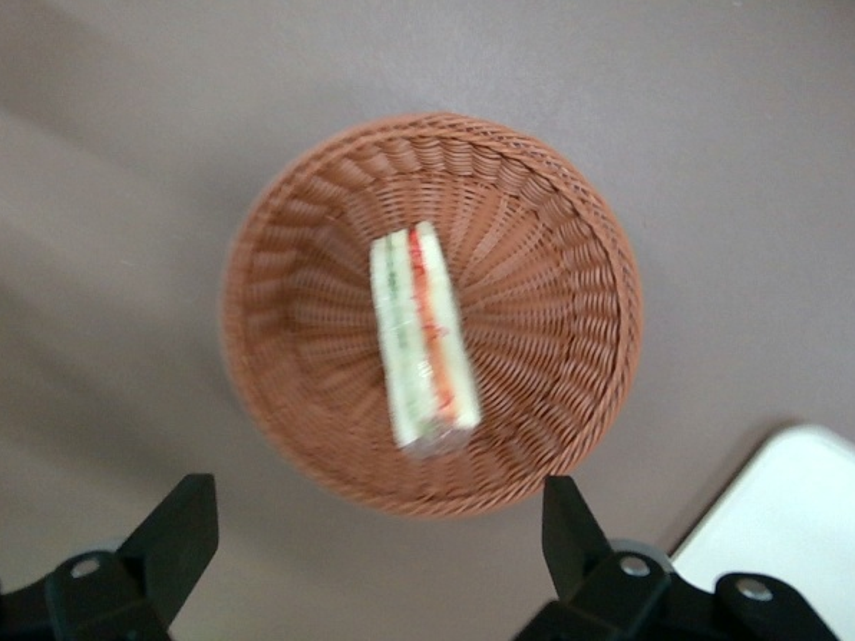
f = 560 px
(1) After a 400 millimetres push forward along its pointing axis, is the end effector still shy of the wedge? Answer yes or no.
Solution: no
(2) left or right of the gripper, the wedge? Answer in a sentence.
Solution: The side of the gripper that the wedge is on is the right.
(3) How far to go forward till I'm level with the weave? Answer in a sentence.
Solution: Along the tool axis, the weave sits beyond the tool tip by 265 millimetres.
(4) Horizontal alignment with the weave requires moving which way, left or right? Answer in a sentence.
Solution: To bring the tool in line with the weave, nudge it right.
